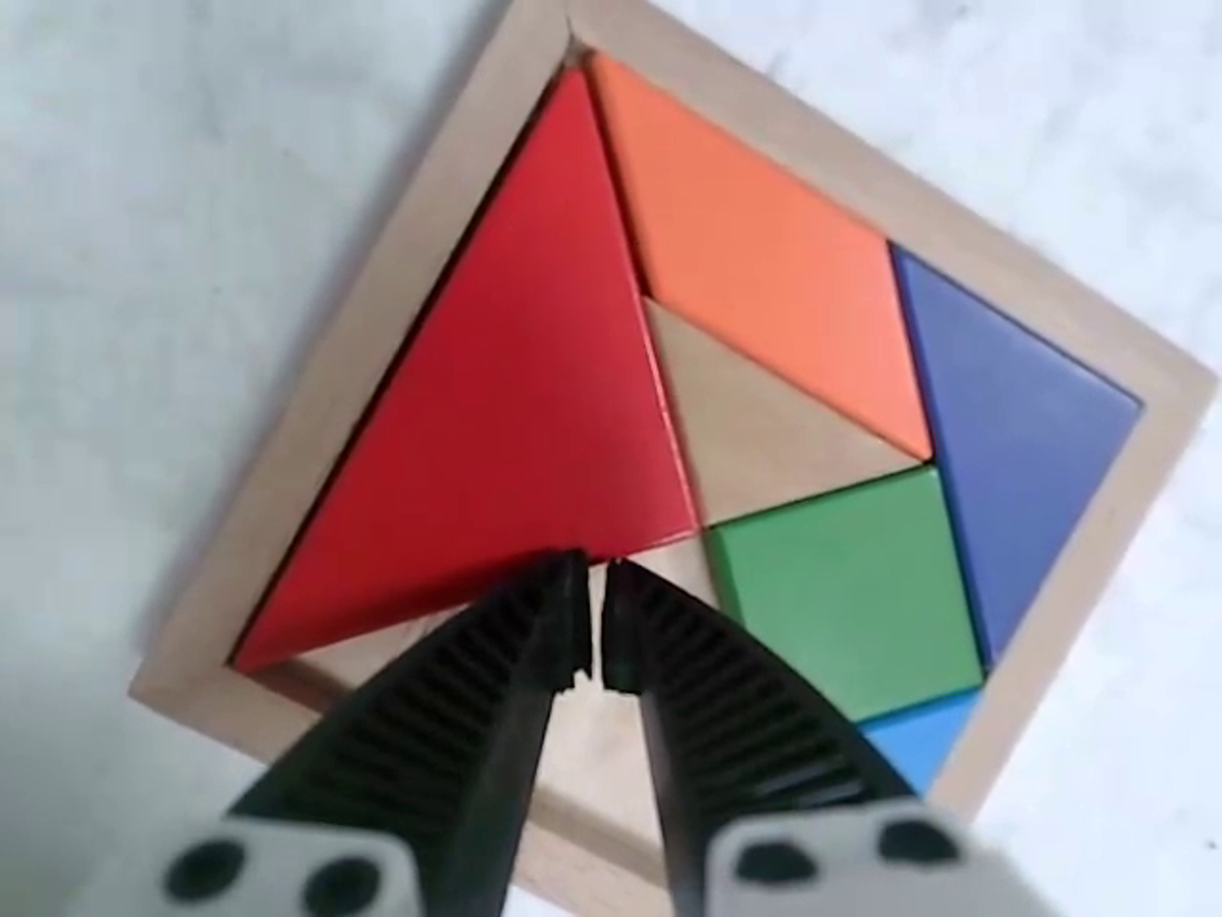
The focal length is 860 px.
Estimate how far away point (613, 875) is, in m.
0.13
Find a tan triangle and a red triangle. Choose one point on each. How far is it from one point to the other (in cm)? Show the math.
Tan triangle: pixel (770, 447), depth ≈ 12.6 cm
Red triangle: pixel (516, 440), depth ≈ 12.3 cm
Difference across the image ≈ 3.7 cm
Depth difference = 12.6 - 12.3 = 0.3 cm
Total distance = √(difference across the image² + depth difference²) = √(3.7² + 0.3²) = 3.7 cm
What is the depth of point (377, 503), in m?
0.12
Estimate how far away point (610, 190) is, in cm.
12.1
